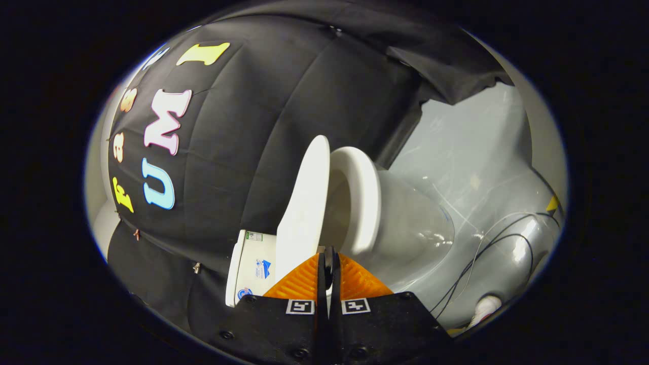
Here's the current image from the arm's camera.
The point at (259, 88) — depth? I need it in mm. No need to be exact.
510 mm
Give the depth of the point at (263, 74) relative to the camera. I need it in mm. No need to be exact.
477 mm
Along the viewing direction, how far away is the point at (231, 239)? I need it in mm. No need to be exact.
868 mm
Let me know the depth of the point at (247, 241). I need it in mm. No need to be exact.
523 mm
